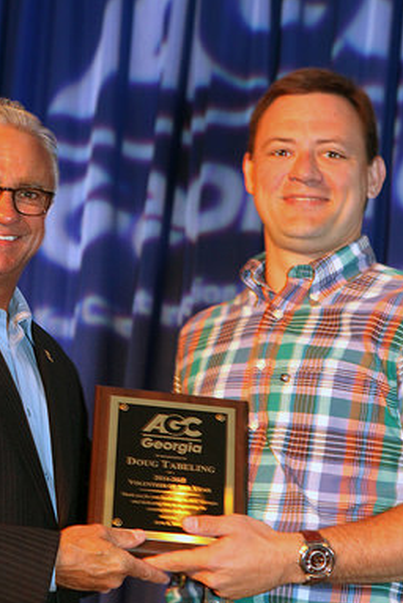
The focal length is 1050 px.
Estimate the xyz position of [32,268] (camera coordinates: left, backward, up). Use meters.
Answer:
(0.59, -3.66, 0.11)

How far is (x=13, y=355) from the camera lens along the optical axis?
7.51ft

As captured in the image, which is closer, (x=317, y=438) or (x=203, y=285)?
(x=317, y=438)

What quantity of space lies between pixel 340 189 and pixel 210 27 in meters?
1.42

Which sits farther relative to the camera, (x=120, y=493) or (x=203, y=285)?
(x=203, y=285)

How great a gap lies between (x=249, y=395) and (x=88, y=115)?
1904 millimetres

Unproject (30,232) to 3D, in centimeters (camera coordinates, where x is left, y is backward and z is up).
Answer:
(38, -234, 15)

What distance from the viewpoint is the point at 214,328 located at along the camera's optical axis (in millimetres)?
2350

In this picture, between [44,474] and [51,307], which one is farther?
[51,307]

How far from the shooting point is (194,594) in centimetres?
200

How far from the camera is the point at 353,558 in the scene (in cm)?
181

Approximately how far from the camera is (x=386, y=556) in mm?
1819

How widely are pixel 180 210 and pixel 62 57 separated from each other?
77 cm

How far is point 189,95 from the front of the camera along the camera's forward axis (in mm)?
3547

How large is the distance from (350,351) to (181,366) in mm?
477

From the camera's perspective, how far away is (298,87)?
2.41m

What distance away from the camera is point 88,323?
136 inches

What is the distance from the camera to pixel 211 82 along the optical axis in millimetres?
3483

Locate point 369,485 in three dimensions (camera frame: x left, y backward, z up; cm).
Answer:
(-31, -197, -35)

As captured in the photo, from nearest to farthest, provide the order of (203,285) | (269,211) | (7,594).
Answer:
(7,594) < (269,211) < (203,285)

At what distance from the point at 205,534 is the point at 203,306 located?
152cm

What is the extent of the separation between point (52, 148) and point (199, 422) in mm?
782

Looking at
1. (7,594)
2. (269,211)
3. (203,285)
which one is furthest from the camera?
(203,285)
